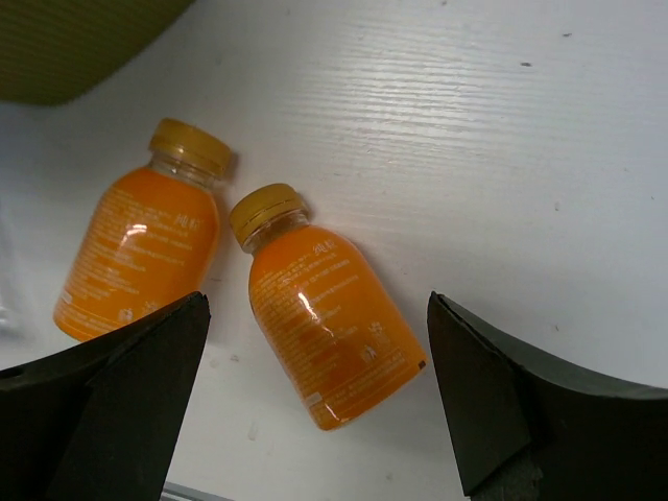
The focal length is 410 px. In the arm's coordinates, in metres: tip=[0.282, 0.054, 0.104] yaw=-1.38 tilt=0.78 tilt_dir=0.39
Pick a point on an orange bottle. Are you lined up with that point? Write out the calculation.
Orange bottle: pixel (347, 349)
Where the gripper would land if it went straight down: (334, 285)
Gap right in the picture ≈ 0.007 m
Gap up in the picture ≈ -0.026 m
Picture right, in the arm's axes = (cos(yaw), sin(yaw)) = (cos(-1.38), sin(-1.38)) = (0.190, -0.982)
Picture up, in the arm's axes = (-sin(yaw), cos(yaw)) = (0.982, 0.190)
Move = gap right * picture right + gap up * picture up = 0.007 * (0.190, -0.982) + (-0.026) * (0.982, 0.190) = (-0.024, -0.012) m
New position = tip + move = (0.282, 0.054) + (-0.024, -0.012) = (0.258, 0.042) m
Distance to move = sqrt((-0.024)^2 + (-0.012)^2) = 0.027 m
Lined up (within 0.02 m)? 0.027 >= 0.02, so no
